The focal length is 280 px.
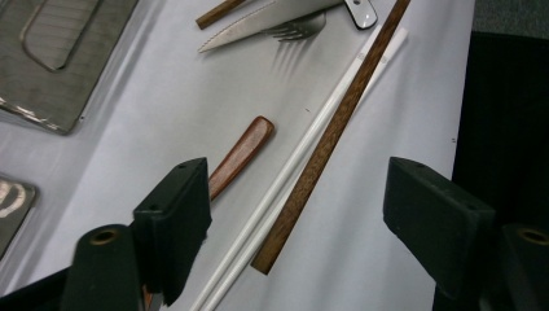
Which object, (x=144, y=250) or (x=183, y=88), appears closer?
(x=144, y=250)

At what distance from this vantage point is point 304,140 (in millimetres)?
190

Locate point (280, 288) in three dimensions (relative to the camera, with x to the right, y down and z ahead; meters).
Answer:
(0.003, 0.078, 0.164)

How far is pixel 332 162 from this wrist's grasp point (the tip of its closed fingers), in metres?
0.076

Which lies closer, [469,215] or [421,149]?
[469,215]

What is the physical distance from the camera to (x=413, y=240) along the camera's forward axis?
0.084m

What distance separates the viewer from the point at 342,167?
18.2 cm

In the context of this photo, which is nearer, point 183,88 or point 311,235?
point 311,235

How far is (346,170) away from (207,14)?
6.53 inches

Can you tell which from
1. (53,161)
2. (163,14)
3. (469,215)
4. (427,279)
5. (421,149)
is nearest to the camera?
(469,215)

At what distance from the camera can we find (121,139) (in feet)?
0.671

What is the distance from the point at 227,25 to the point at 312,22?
6.9cm

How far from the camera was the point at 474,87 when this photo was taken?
230mm

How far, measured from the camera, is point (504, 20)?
3.008 feet

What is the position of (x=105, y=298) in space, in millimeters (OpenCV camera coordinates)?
(-29, 25, 48)

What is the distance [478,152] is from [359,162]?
0.314 ft

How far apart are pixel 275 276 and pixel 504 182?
17.2 centimetres

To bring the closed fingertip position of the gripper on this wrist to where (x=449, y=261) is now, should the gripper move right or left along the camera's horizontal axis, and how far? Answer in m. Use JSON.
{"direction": "right", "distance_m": 0.035}

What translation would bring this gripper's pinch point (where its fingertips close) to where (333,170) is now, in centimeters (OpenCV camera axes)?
(2.9, 0.2, 6.9)

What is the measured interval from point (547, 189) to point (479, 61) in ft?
0.412

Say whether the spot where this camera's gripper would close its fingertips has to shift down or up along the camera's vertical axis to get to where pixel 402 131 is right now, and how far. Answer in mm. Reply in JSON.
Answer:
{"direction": "up", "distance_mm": 24}

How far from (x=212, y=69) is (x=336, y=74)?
9.3 centimetres

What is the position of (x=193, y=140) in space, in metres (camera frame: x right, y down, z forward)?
(-0.057, -0.011, 0.199)

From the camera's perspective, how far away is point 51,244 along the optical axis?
185 mm

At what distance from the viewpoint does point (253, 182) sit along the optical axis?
18.5 centimetres

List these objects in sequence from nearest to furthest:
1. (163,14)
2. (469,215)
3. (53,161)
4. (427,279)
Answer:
(469,215) < (427,279) < (53,161) < (163,14)

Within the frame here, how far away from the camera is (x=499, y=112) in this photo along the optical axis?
0.218 meters
